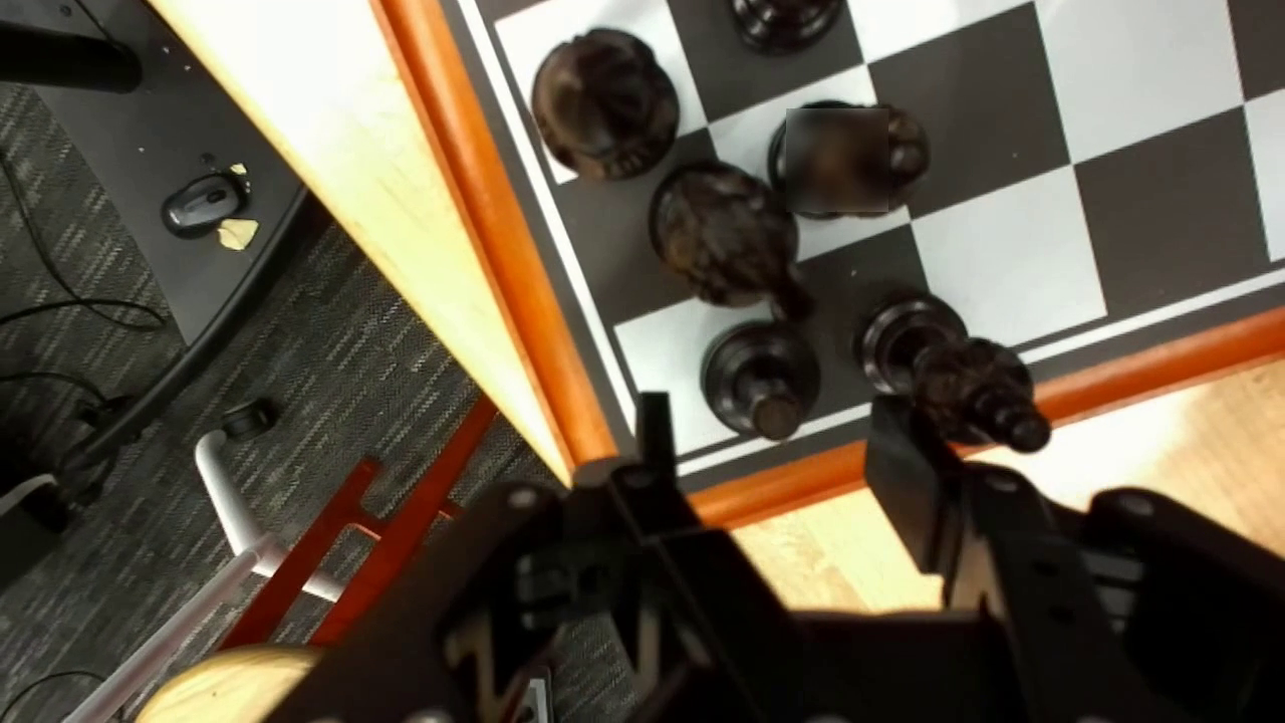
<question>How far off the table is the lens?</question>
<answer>It's 209 millimetres up.</answer>
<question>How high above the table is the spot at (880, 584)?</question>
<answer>It's 0 millimetres up.</answer>
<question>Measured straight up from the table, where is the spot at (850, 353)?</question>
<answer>It's 21 millimetres up.</answer>
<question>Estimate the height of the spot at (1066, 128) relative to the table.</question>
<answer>It's 20 millimetres up.</answer>
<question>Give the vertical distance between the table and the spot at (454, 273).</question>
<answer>Its height is 0 millimetres.</answer>
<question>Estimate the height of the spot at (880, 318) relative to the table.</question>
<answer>Its height is 27 millimetres.</answer>
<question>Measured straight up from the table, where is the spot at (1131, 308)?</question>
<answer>Its height is 21 millimetres.</answer>
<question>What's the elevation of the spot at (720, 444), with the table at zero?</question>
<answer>Its height is 22 millimetres.</answer>
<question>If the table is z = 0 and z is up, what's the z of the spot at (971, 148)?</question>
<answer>It's 20 millimetres up.</answer>
